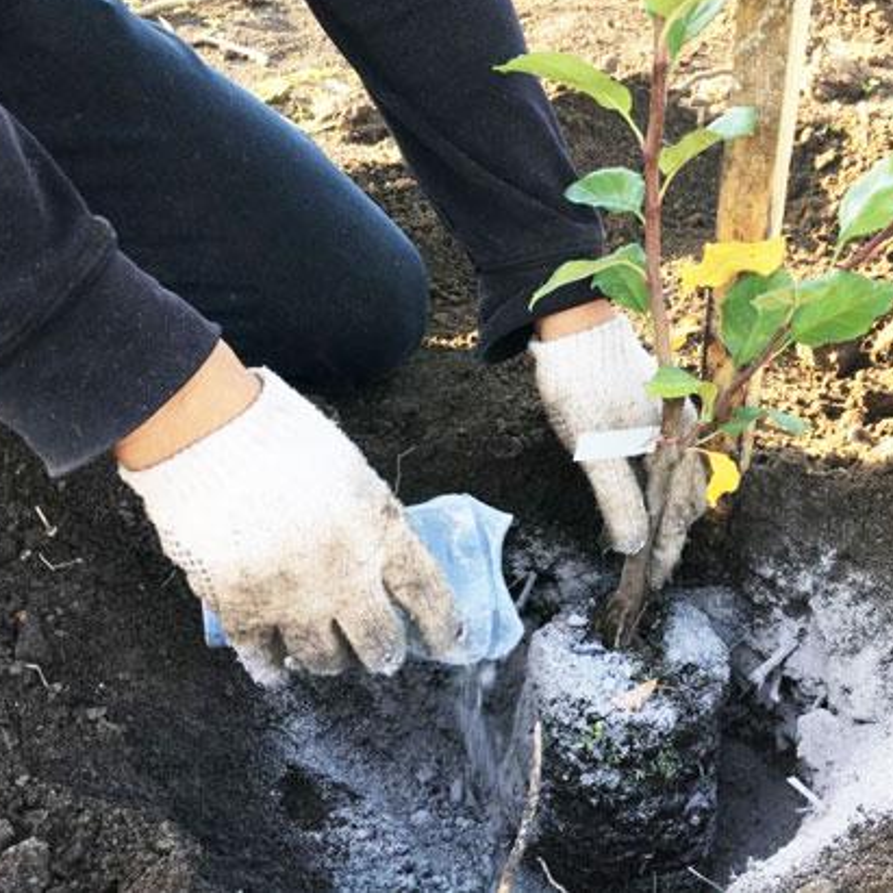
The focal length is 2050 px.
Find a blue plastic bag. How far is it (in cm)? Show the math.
Location: (466, 572)
Edge pixels: (203, 633), (500, 568)
Apparent size = sqrt((500 - 203)^2 + (633 - 568)^2) = 304 px
True size: about 18.8 cm
Depth = focal length * true size / apparent size = 2050 * 18.8 / 304 = 126.8 cm
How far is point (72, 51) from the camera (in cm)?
134.5
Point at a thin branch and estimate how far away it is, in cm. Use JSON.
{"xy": [655, 209], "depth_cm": 104.6}
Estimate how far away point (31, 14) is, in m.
1.324
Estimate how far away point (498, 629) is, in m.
1.268
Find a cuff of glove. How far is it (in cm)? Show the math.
Location: (240, 453)
Edge pixels: (140, 496), (322, 416)
Apparent size = sqrt((322 - 140)^2 + (496 - 416)^2) = 199 px
True size: about 10.5 cm
Depth = focal length * true size / apparent size = 2050 * 10.5 / 199 = 108.2 cm
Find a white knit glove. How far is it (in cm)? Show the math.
Location: (294, 544)
Edge pixels: (194, 444), (442, 652)
Apparent size = sqrt((442 - 194)^2 + (652 - 444)^2) = 324 px
True size: about 17.5 cm
Depth = focal length * true size / apparent size = 2050 * 17.5 / 324 = 110.7 cm
